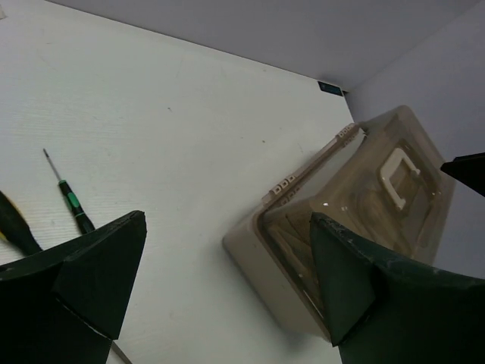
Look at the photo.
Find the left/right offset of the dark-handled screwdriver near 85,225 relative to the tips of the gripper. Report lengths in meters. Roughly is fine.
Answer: left: 0.18 m
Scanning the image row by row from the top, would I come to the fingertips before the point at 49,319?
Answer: yep
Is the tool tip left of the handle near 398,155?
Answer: yep
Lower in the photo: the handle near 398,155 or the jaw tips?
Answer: the jaw tips
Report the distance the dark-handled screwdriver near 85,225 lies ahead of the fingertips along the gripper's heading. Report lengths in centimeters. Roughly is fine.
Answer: 11 cm
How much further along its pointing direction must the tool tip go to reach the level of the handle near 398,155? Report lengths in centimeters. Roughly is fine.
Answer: 25 cm
